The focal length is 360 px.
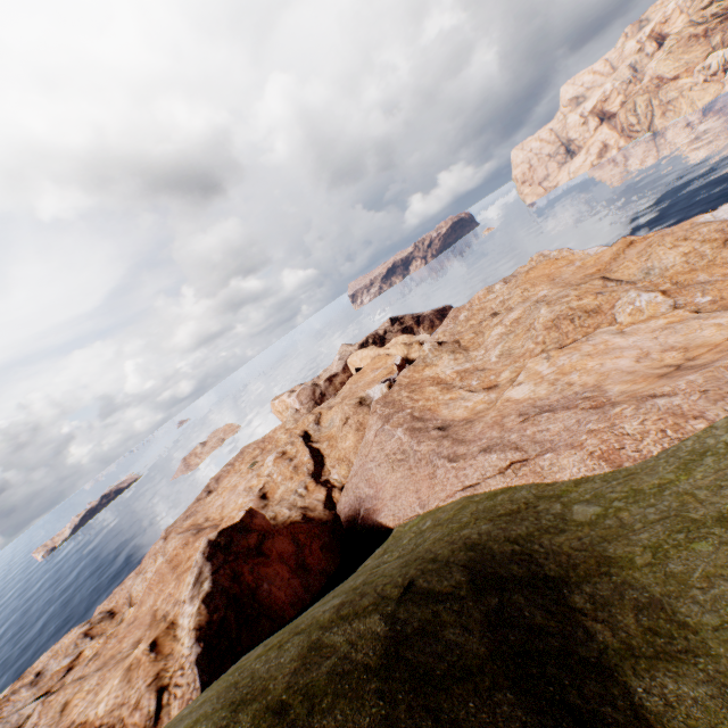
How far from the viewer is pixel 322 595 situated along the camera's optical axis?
784 inches

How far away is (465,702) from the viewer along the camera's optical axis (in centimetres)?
740

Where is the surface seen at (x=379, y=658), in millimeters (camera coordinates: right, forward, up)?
(362, 8578, -6930)

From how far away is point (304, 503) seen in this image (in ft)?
123

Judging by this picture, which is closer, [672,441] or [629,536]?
[629,536]

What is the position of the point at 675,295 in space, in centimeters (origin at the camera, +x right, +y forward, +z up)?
(2246, 2628, 497)

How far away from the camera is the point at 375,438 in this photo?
3634cm

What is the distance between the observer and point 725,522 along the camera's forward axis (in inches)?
442

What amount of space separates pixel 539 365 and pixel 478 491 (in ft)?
39.6

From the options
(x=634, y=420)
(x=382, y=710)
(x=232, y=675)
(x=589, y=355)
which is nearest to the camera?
(x=382, y=710)

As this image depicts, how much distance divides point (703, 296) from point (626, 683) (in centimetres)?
2743

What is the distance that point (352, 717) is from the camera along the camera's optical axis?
23.7 ft

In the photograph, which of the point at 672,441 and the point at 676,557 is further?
the point at 672,441

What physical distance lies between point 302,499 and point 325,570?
1298 cm

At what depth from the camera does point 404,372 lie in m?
48.2

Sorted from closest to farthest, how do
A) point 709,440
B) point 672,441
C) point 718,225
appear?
point 709,440, point 672,441, point 718,225

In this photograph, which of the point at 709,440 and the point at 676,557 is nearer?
the point at 676,557

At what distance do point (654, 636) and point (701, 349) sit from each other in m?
19.0

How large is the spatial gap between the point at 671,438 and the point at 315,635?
17.1 metres

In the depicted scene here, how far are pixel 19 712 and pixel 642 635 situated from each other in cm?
2880

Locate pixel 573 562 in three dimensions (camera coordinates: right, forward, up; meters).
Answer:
(6.99, 12.12, -6.61)

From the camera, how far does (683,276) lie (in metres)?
28.0

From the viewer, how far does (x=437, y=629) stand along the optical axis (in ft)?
31.1
